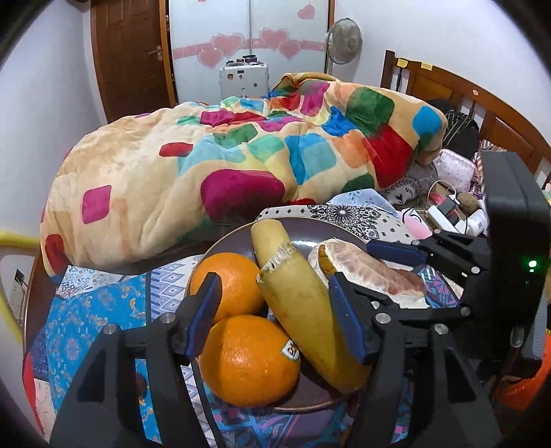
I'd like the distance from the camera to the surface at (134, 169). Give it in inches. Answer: 15.3 inches
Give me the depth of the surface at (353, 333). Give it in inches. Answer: 2.8 inches
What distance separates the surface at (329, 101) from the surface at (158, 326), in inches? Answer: 29.3 inches
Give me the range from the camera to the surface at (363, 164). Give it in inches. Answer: 18.1 inches
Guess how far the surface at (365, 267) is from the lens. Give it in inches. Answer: 6.6 inches
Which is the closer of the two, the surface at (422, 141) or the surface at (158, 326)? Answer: The surface at (158, 326)
